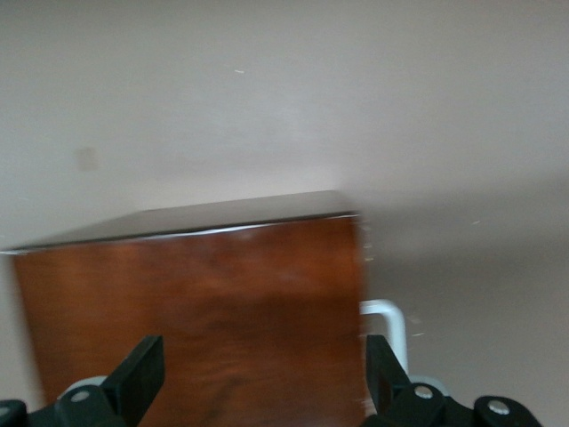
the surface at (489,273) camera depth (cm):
44.7
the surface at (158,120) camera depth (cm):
43.7
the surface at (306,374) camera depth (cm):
25.2
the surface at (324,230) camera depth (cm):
23.7
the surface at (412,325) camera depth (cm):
46.3
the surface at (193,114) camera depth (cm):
43.4
